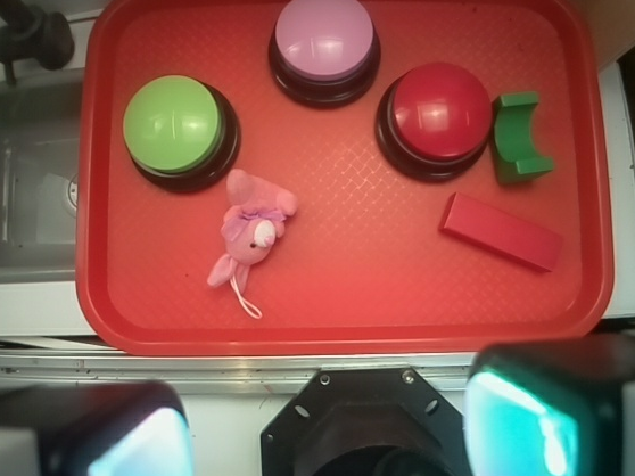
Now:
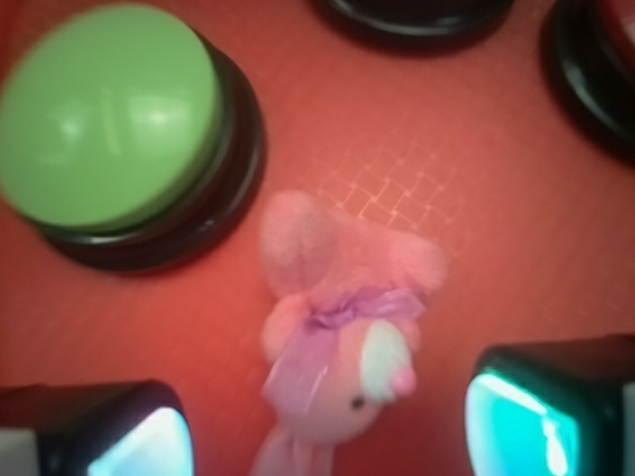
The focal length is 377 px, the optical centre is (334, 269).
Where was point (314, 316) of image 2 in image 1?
[243, 214]
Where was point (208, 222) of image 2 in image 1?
[212, 173]
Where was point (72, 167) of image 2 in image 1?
[159, 145]
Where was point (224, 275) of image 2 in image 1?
[214, 197]
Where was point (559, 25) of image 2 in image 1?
[381, 104]
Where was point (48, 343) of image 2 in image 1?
[133, 215]
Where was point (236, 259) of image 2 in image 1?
[220, 191]
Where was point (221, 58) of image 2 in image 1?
[223, 103]
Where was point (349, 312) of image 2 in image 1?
[257, 216]
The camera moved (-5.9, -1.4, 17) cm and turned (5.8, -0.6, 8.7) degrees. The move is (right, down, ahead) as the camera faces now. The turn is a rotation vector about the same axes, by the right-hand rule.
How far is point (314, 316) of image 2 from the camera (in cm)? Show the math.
Same point in image 1: (243, 214)
Lens distortion: small
With the camera's turn undone = (243, 214) rotated by (-5.8, 0.6, -8.7) degrees = (244, 266)
Disparity in x = 244 - 314 = -70 px
Pixels from centre = 244 - 334 = -90 px
Depth = (focal length * move right - pixels from centre * move ahead) / disparity = (377 * (-5.9) - (-90) * 17) / (-70) = (-2224.3 - (-1530)) / (-70) = -694.3 / (-70) = 9.9 cm
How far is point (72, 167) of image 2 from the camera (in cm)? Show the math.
Same point in image 1: (159, 145)
Lens distortion: too large to triangulate
Depth ~ 9.7 cm
